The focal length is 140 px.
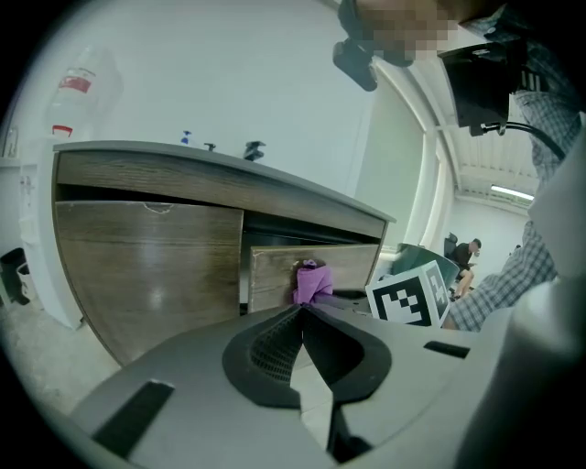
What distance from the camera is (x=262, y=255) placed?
0.195m

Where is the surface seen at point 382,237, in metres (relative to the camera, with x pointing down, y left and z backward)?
(0.011, -0.262, -0.383)

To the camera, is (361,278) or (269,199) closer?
(269,199)

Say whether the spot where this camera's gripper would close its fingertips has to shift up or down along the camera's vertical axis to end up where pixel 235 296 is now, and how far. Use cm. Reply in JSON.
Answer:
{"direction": "down", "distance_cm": 6.4}

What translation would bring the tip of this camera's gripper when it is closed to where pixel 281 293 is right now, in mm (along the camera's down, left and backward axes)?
(52, 34, -124)

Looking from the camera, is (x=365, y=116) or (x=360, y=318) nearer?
(x=360, y=318)

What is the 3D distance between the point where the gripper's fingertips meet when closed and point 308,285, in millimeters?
121

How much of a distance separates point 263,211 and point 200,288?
173 mm

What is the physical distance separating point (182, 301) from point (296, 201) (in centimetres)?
27.4

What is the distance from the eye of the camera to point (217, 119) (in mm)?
485

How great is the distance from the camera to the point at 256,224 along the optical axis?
23.9cm

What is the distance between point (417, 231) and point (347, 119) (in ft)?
6.529

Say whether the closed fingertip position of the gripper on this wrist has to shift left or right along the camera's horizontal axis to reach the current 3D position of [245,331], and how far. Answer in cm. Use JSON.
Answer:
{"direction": "left", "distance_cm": 3.5}

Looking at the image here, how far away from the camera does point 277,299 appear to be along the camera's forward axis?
233mm

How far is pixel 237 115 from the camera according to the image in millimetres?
516

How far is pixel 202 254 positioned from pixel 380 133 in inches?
61.00

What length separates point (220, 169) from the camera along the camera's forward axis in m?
0.171

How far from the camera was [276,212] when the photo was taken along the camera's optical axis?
0.226 m

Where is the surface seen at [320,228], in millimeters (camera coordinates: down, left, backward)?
(-12, -50, -290)

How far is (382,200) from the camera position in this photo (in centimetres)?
120.3

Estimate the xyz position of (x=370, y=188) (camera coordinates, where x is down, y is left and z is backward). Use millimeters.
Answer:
(-403, -648, -1096)

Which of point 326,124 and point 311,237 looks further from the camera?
point 326,124

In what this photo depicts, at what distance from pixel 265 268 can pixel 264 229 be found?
75mm

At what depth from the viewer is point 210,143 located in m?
0.503

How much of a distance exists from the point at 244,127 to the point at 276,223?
24.22 inches

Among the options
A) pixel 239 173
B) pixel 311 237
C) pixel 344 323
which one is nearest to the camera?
pixel 344 323

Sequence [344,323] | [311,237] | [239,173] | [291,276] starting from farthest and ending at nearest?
[311,237], [291,276], [239,173], [344,323]
